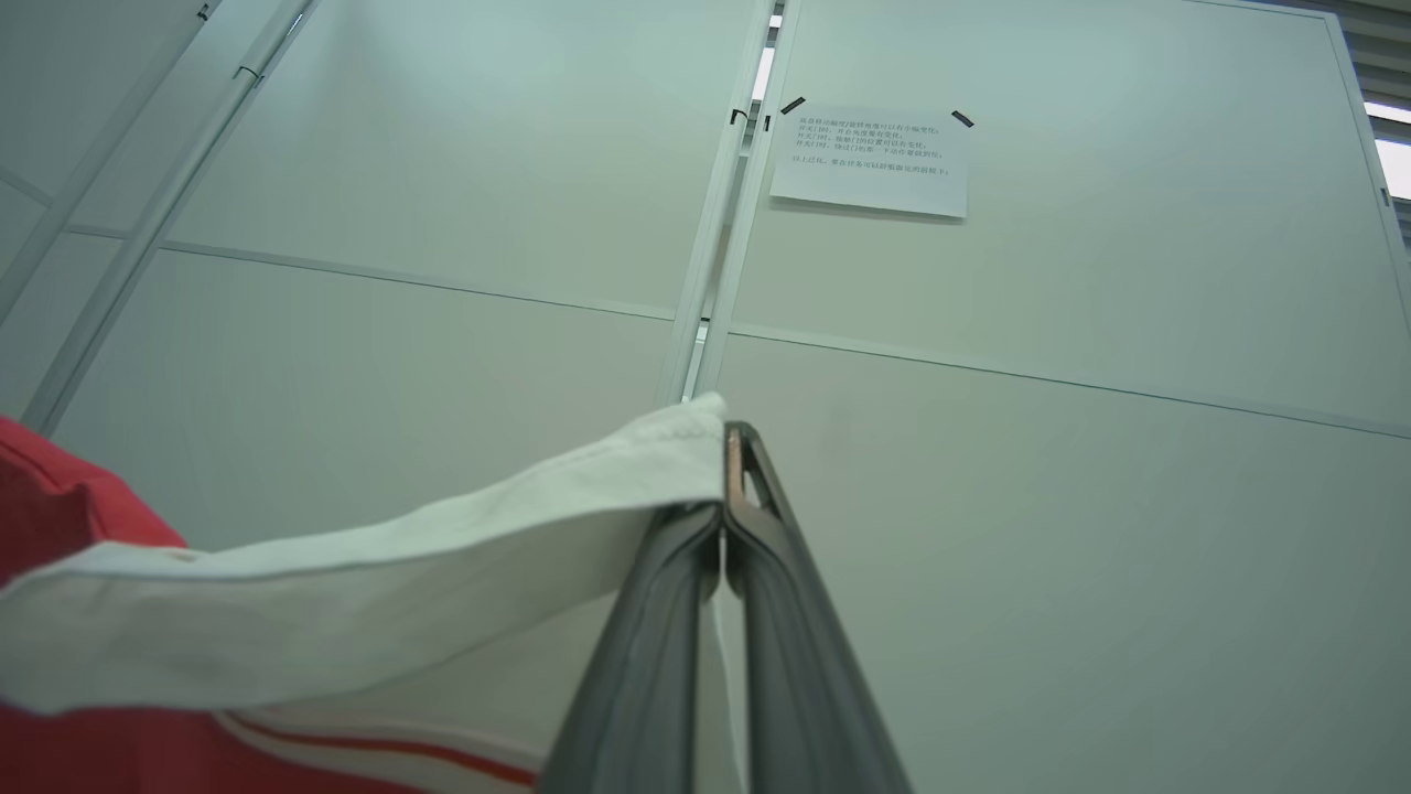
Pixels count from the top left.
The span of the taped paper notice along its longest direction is 12.0 inches.
